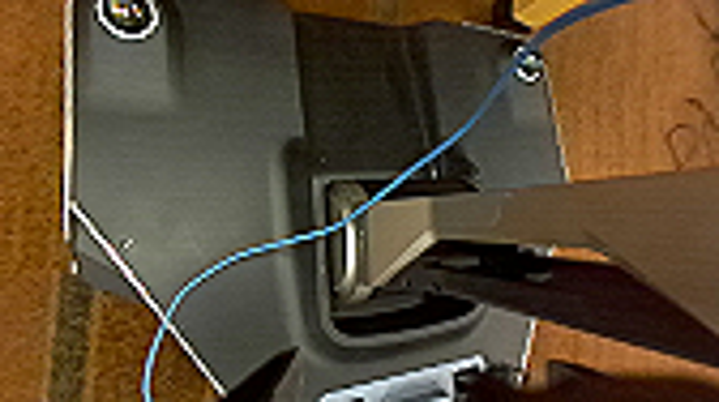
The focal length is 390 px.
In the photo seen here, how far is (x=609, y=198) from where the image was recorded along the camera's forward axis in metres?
0.162

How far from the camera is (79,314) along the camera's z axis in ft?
2.026

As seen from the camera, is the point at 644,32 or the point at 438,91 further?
the point at 644,32

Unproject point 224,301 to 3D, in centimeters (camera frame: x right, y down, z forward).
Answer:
(-13.7, 10.2, 39.5)

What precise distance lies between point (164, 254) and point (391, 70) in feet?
1.217

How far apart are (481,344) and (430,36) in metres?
0.423

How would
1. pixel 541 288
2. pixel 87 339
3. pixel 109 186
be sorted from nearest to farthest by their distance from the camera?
pixel 541 288 → pixel 109 186 → pixel 87 339

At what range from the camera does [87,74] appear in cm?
37.6

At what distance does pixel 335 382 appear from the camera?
0.425m

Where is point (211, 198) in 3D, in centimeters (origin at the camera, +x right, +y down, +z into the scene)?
(-15.4, -0.3, 40.6)

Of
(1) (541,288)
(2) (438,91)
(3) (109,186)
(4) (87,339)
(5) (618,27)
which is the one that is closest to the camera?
(1) (541,288)

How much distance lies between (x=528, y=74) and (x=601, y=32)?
701mm

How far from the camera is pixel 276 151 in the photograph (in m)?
0.432

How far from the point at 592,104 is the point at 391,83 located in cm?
79.6

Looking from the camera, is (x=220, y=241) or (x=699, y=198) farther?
(x=220, y=241)

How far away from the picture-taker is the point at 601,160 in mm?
1064

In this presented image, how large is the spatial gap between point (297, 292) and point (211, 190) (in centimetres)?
14.1

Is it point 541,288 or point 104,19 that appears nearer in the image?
point 541,288

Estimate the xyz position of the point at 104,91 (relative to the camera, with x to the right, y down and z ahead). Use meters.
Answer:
(-0.249, -0.108, 0.381)

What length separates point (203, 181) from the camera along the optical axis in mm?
406

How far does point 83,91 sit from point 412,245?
0.345 m

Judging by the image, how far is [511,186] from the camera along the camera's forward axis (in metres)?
0.557

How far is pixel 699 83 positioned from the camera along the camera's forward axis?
1.249 metres
